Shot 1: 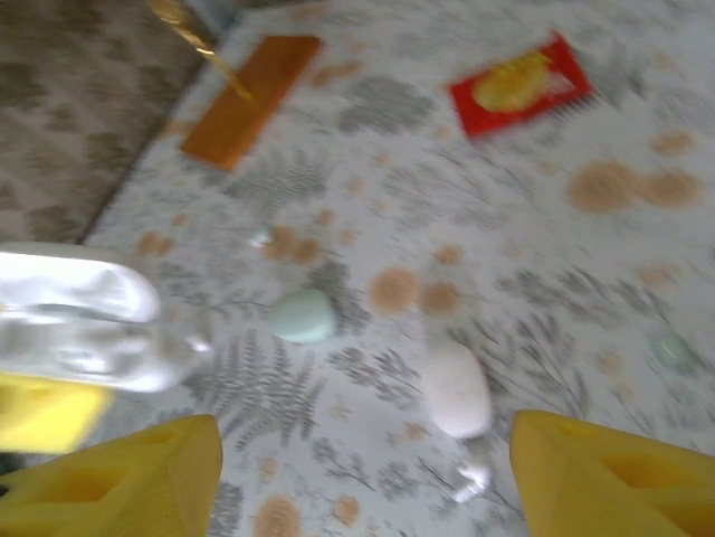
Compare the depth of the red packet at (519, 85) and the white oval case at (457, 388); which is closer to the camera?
the white oval case
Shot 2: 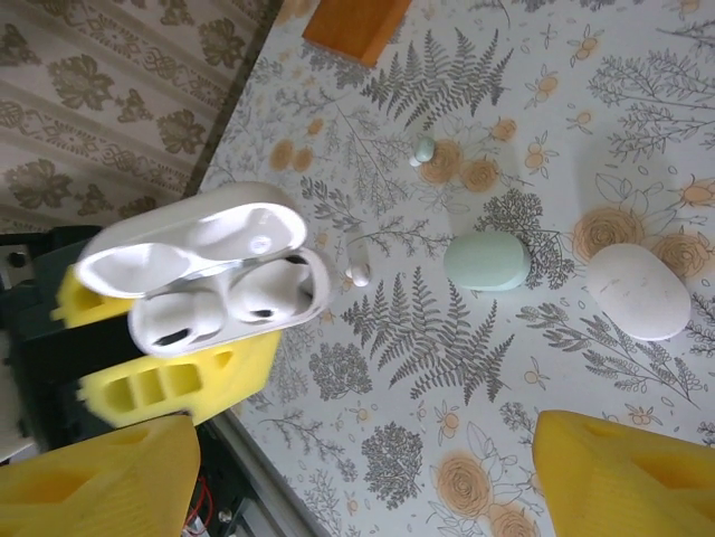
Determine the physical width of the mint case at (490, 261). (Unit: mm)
41 mm
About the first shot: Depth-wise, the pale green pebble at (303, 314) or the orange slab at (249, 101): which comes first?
the pale green pebble
